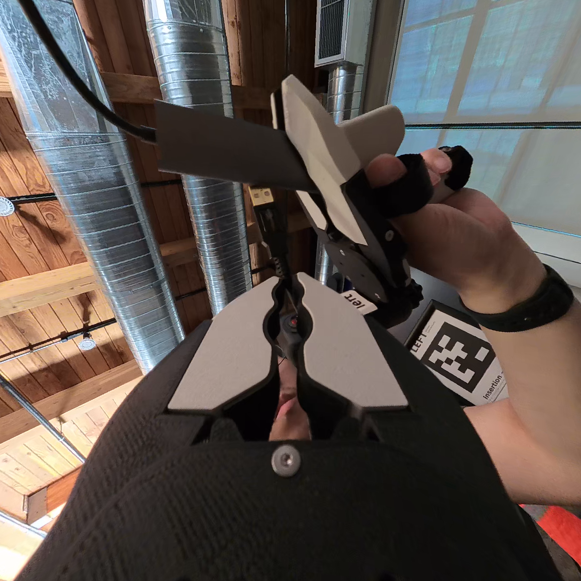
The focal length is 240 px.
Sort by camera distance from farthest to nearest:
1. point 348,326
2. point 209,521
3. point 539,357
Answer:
point 539,357
point 348,326
point 209,521

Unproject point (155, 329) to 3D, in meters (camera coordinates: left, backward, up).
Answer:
(1.181, -2.136, -0.343)

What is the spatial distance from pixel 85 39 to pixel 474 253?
1.994m

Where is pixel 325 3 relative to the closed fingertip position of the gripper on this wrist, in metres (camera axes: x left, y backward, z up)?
(-0.270, -1.730, 2.199)

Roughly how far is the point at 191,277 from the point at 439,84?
123.37 inches

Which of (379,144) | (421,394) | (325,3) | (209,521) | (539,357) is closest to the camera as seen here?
(209,521)

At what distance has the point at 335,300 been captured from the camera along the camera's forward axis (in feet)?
0.346

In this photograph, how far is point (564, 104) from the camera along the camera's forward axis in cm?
174.4

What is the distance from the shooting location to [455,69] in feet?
6.994

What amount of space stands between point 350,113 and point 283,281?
2.747 m

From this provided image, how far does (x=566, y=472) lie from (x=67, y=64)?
1.505 ft

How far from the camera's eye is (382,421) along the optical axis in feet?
0.200

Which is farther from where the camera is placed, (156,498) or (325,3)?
(325,3)

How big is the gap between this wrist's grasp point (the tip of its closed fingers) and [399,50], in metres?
3.428

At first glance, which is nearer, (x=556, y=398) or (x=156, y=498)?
(x=156, y=498)

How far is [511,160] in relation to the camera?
6.738ft

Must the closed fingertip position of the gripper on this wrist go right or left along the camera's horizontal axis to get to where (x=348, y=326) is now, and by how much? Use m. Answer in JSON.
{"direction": "right", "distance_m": 0.023}

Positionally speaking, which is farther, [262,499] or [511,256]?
[511,256]

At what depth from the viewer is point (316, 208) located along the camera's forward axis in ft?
0.567

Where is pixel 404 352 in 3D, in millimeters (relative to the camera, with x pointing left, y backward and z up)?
(-37, -80, -21)

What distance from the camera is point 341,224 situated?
0.494 ft

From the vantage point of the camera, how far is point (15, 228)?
5.942 feet

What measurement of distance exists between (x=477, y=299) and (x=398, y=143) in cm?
12.5

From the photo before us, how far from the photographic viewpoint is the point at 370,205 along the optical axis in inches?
4.89

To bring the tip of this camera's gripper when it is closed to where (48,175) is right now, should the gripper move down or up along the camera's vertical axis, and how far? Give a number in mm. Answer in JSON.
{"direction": "up", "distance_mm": 655}

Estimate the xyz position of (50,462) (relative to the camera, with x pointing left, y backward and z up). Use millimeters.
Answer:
(2699, -2747, -1942)

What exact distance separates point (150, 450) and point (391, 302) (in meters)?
0.157
